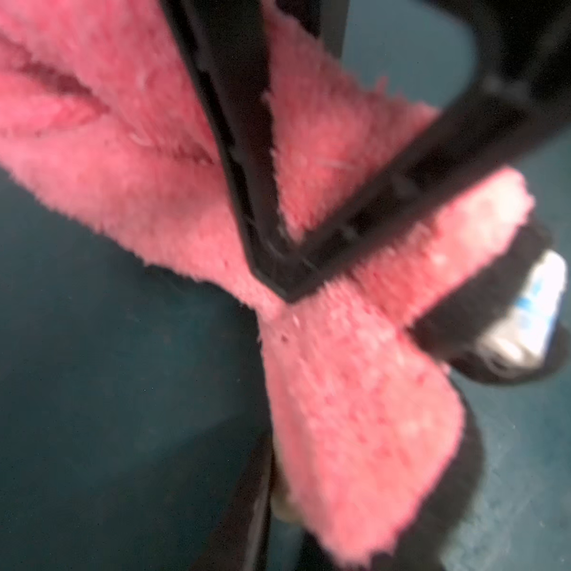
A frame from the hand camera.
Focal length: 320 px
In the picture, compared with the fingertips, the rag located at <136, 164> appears higher.
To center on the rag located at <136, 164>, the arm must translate left.
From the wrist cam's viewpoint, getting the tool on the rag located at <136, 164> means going up.
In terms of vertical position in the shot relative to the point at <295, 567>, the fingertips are further up.
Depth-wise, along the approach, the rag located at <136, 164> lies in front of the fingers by 1.4 centimeters.
